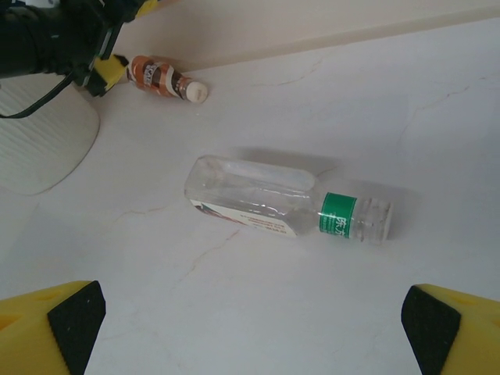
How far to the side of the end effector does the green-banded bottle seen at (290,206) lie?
right by 0.036 m

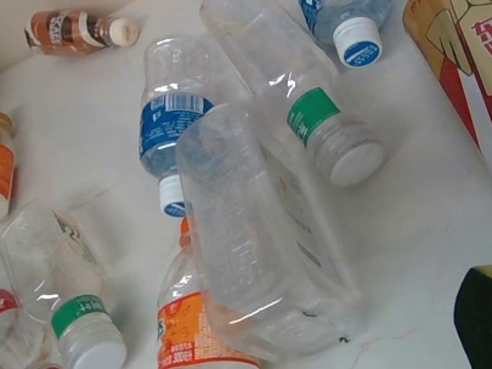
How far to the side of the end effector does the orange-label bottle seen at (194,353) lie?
left by 0.014 m

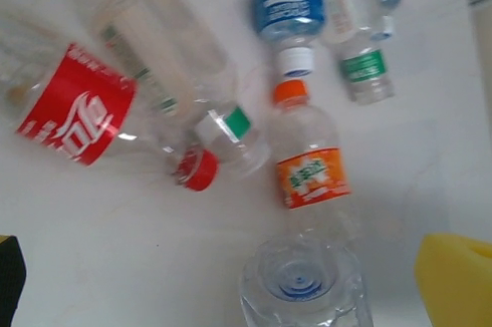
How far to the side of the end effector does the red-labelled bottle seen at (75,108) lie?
left by 0.075 m

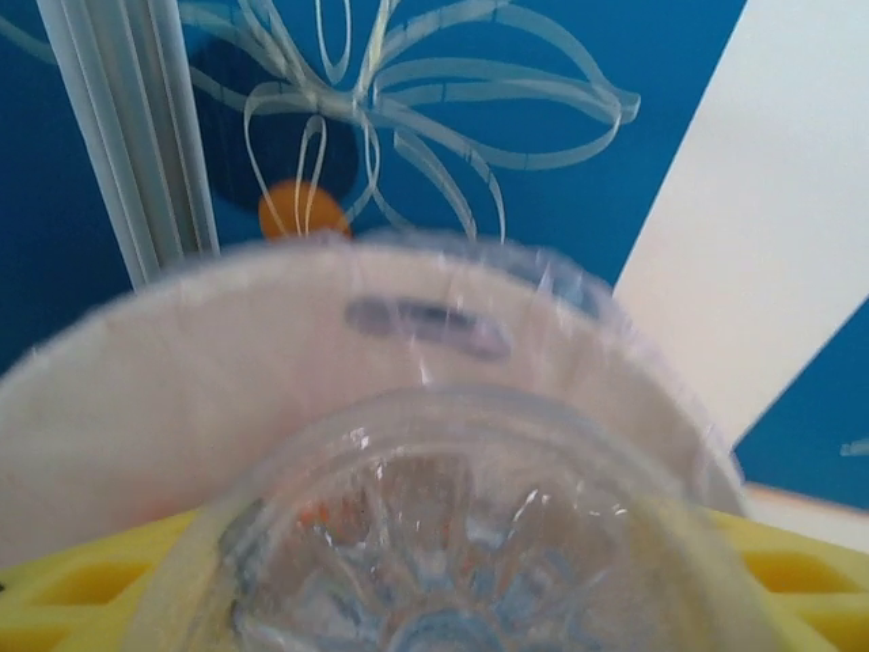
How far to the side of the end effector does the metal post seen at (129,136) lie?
left by 0.162 m

